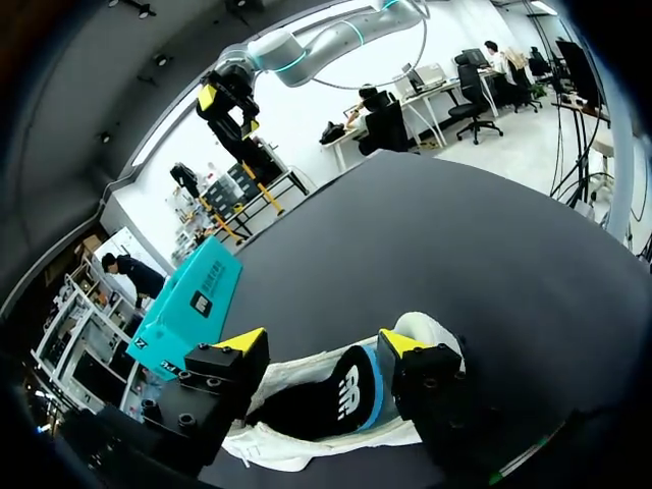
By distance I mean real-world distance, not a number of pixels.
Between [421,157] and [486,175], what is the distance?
0.267 m

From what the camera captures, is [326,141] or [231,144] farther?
[326,141]

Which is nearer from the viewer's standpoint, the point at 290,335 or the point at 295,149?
the point at 290,335

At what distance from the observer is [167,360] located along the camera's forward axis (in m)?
0.371

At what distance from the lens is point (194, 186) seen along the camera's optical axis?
215.9 cm

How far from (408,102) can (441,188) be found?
2526 millimetres

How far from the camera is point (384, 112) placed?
1.716 metres

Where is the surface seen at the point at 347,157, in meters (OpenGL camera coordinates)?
(0.333, 1.304, -2.831)

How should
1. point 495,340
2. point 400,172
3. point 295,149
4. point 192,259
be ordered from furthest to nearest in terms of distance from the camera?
point 295,149 → point 192,259 → point 400,172 → point 495,340

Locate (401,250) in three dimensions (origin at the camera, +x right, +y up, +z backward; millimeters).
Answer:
(121, 0, -322)

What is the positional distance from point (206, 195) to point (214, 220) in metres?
0.457

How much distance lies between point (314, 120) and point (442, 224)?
290.5 cm

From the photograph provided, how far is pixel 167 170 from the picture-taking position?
260.8 cm

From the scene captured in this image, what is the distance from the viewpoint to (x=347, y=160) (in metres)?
2.854

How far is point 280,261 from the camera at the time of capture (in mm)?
561

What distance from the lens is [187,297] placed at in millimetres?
422

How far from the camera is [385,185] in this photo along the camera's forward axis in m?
0.536

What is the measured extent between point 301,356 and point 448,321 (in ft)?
0.655

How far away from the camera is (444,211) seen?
0.322 meters

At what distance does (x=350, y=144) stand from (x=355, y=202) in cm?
256.2

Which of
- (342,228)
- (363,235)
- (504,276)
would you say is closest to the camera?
(504,276)

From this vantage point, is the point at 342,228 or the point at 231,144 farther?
the point at 231,144

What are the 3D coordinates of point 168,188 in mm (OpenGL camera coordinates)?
(-2543, 995, -2744)
